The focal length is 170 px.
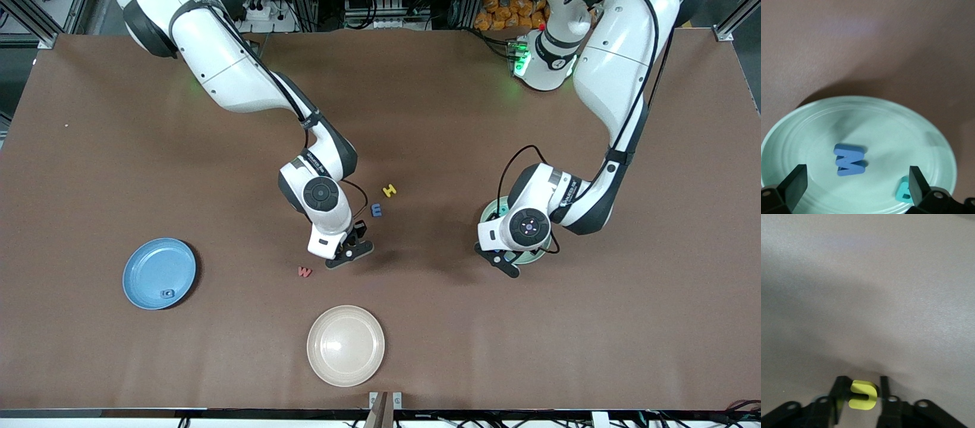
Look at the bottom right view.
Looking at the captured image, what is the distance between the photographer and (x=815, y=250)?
0.489 feet

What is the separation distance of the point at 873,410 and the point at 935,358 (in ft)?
0.243

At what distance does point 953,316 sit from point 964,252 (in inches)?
2.16

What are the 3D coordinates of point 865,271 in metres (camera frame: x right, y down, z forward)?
(-0.002, -0.043, 0.149)

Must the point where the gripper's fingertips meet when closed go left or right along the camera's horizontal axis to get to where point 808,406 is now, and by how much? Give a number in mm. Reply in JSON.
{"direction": "left", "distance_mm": 36}

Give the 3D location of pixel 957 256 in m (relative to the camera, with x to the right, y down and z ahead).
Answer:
(0.076, -0.055, 0.144)

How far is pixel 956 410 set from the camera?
0.155 m

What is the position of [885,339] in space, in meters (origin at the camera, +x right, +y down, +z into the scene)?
(0.016, 0.017, 0.153)

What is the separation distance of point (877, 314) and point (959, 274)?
3.10 inches

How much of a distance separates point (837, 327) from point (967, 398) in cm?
13.4

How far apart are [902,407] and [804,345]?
3.83 inches

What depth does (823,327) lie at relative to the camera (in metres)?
0.154

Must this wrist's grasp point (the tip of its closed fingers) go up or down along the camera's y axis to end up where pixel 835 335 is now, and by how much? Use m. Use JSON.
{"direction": "up", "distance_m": 0.048}

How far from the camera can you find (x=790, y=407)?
108 mm

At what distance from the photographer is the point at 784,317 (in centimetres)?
15.5

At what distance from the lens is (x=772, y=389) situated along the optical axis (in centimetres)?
16.1

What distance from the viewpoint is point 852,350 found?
0.155 m

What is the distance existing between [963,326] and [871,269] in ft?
0.309

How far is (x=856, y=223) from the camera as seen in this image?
14.6 cm

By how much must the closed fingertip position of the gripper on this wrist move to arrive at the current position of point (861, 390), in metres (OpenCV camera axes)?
(0.000, 0.000, -0.014)

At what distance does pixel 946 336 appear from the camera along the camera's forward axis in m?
0.150

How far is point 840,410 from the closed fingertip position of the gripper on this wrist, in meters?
0.032
